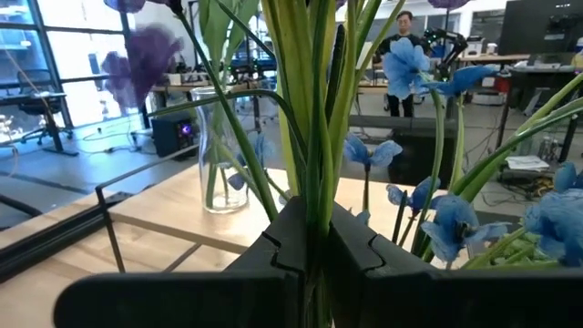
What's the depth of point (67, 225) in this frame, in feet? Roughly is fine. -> 2
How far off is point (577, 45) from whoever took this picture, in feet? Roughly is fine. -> 8
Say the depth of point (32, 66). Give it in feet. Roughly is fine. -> 12
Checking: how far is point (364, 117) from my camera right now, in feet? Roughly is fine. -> 10
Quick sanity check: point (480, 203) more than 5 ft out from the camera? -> yes
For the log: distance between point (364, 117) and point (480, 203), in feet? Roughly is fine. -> 4
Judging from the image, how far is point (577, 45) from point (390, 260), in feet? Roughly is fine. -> 11
